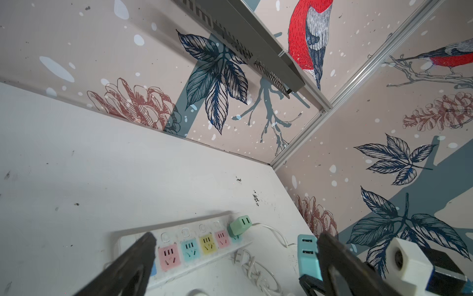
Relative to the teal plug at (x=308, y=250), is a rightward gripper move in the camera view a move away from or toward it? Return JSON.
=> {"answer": "toward"}
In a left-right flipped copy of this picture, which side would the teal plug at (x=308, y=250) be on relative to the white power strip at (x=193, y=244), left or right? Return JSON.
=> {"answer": "left"}
